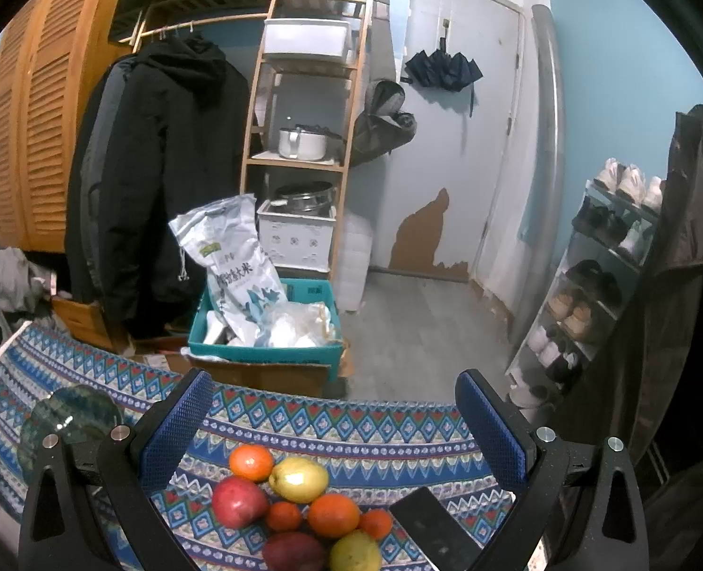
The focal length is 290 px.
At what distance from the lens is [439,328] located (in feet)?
4.548

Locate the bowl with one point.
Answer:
(71,420)

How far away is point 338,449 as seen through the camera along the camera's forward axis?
15.95 inches

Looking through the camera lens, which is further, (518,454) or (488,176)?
(488,176)

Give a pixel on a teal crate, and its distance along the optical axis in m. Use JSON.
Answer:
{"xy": [263, 354], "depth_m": 0.594}

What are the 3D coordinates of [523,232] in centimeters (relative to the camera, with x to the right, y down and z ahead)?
(99.5, -30.3, 144.8)

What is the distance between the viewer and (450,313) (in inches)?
59.77

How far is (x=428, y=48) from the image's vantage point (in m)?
1.131

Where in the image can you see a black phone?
[437,537]

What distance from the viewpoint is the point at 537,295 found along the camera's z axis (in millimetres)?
1215

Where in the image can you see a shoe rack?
(598, 277)

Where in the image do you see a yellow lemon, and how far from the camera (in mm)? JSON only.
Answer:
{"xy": [300, 479], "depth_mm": 305}

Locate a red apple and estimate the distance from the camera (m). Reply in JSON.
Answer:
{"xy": [236, 501], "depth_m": 0.247}

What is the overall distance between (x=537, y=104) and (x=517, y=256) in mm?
921

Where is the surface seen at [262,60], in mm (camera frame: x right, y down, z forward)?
(-240, -639, 614)

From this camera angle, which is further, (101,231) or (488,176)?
(488,176)

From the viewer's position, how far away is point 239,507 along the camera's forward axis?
0.243 meters

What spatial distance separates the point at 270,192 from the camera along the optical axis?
3.433 feet

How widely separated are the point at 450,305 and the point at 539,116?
1.233 m

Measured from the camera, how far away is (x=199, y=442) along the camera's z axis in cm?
35.0

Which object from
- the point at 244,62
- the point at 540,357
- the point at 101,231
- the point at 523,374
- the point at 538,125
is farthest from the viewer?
the point at 538,125

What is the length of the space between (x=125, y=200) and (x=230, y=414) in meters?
0.522

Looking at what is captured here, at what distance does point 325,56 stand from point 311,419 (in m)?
0.825
